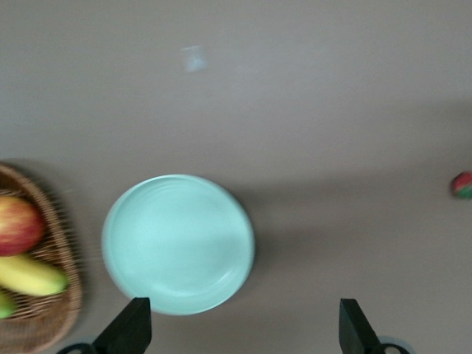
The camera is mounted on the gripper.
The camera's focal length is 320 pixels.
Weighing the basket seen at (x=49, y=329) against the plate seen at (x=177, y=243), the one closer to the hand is the plate.
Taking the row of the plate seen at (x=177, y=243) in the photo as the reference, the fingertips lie below it.
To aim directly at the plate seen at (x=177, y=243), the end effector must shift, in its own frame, down.
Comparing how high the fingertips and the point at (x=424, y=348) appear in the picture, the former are higher.
